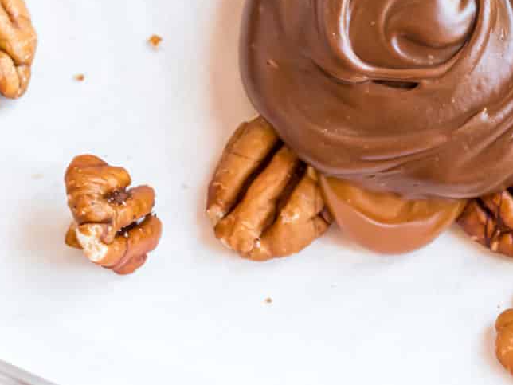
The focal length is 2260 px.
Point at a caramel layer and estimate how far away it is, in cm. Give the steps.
Location: (388, 217)
Edge pixels: (326, 205), (448, 226)
Span in the image = √((448 - 326)² + (226 - 205)²) = 124 px
Real span ≈ 1.5 cm
Distance = focal length · real span / span in the image = 2260 · 1.5 / 124 = 27.3 cm
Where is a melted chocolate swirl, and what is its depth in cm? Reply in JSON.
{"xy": [418, 52], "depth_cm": 27.3}
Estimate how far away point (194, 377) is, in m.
0.280
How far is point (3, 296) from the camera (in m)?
0.282
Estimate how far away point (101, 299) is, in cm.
28.2
